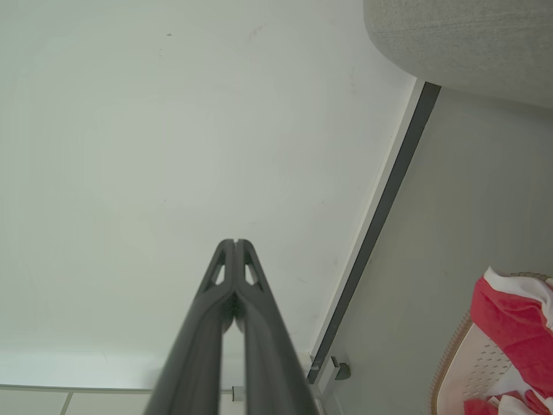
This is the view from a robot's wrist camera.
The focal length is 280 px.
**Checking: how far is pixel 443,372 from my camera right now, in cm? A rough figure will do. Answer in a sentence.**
Pixel 443,372 has a depth from the camera of 43 cm.

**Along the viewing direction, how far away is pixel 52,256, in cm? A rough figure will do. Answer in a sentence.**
From the lens, pixel 52,256 is about 70 cm away.

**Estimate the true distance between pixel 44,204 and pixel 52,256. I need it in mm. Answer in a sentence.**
The segment joining pixel 44,204 and pixel 52,256 has a length of 164 mm.

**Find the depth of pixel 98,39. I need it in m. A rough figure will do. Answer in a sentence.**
The camera sees pixel 98,39 at a depth of 0.51 m.

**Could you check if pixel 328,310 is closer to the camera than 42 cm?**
no

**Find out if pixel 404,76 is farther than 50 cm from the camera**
yes

